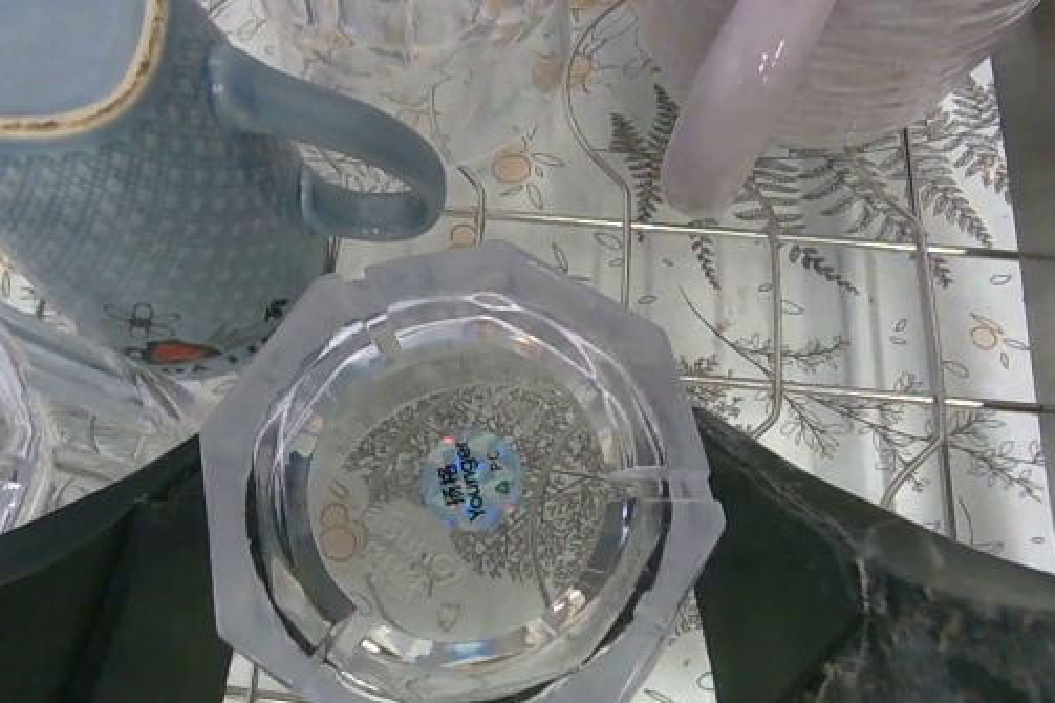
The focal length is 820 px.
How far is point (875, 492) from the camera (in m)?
0.234
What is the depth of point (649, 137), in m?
0.278
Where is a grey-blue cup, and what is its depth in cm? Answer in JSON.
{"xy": [114, 141], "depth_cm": 13.0}
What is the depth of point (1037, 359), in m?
0.195
